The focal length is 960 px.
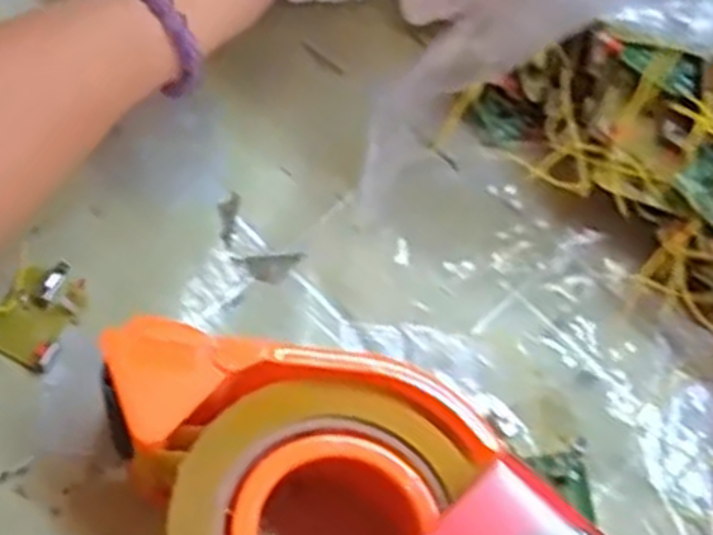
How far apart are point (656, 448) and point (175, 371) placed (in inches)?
8.26

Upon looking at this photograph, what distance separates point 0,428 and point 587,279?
10.33 inches

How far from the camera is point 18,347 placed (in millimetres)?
392

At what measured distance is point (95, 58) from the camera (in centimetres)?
35.2

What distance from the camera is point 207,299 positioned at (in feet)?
1.368

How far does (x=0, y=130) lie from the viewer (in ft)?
1.070

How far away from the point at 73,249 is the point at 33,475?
4.14 inches

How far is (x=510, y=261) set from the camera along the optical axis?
1.467 feet

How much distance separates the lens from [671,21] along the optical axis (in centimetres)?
36.3

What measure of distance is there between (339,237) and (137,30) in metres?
0.130

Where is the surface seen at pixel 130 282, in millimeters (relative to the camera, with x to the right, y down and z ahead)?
(-101, 7, 416)

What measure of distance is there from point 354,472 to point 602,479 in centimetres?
9.9

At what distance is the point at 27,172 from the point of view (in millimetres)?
340

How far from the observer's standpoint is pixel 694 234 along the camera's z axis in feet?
1.427

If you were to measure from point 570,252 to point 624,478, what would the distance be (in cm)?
10.4

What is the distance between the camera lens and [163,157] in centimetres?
44.7

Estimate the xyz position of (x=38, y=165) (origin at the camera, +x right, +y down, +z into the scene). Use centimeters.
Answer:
(-11.7, -3.7, 34.3)

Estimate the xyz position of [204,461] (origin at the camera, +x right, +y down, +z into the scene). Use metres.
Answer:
(-0.053, 0.067, 0.322)
